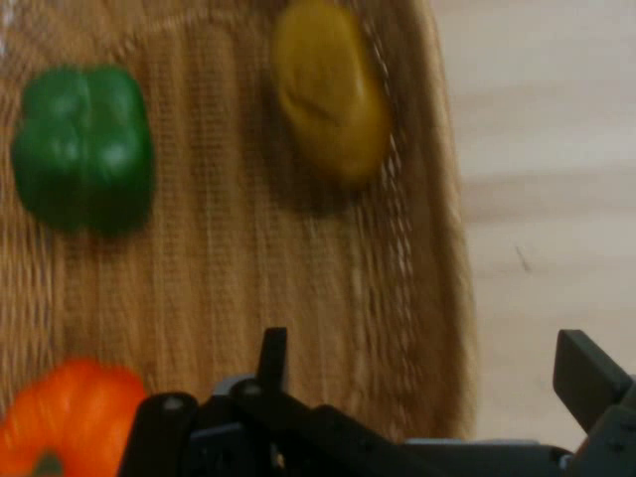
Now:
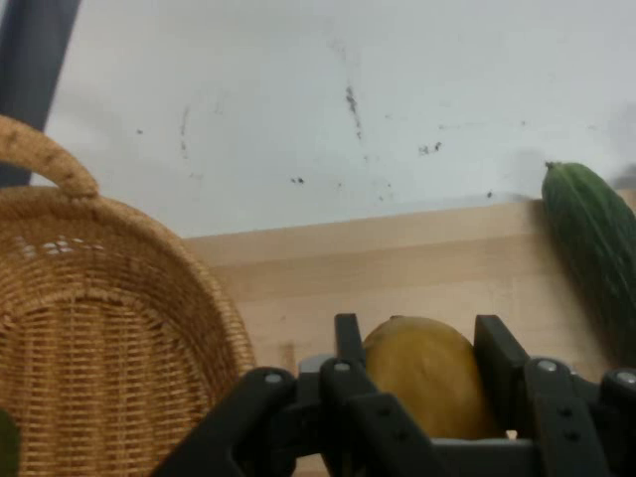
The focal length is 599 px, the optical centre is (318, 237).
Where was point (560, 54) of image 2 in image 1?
out of view
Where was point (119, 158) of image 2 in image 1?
out of view
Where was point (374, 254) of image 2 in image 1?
out of view
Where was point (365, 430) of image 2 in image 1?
on the gripper
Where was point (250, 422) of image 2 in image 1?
on the gripper
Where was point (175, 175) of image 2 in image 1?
out of view
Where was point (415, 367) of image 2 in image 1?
out of view
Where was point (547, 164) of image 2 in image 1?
out of view
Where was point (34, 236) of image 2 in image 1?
out of view
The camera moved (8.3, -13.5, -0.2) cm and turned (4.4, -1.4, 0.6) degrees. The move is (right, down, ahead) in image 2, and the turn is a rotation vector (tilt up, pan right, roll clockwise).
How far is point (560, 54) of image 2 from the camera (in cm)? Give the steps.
In image 1: out of view, so can't triangulate
Estimated depth ≈ 38.3 cm
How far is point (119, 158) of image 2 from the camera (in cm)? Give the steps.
In image 1: out of view, so can't triangulate
Estimated depth ≈ 41.6 cm
